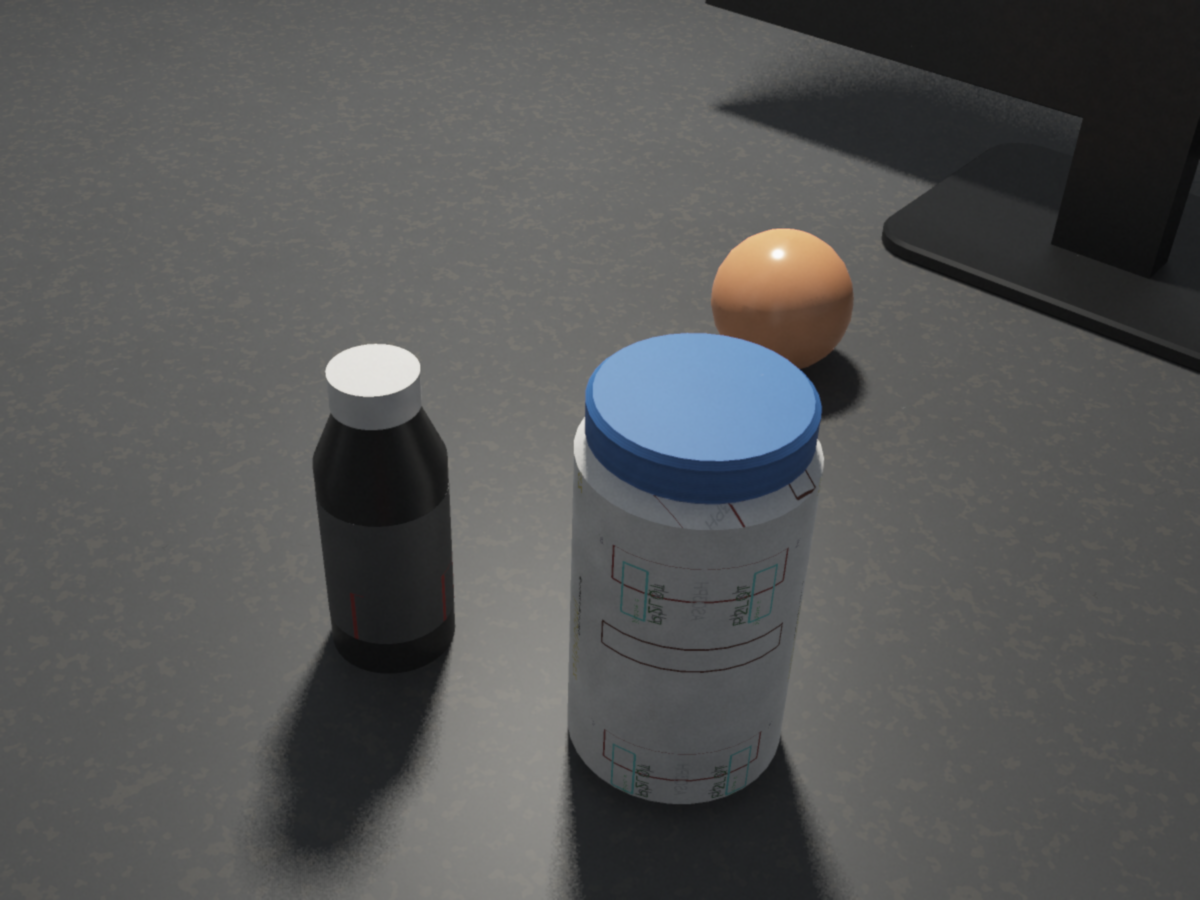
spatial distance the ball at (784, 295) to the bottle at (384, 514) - 24 centimeters
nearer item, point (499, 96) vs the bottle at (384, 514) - The bottle at (384, 514)
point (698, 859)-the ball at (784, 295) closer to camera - Point (698, 859)
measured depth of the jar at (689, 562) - 38 centimeters
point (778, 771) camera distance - 47 centimeters
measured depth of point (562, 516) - 57 centimeters
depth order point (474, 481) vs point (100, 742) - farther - Point (474, 481)
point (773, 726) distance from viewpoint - 45 centimeters
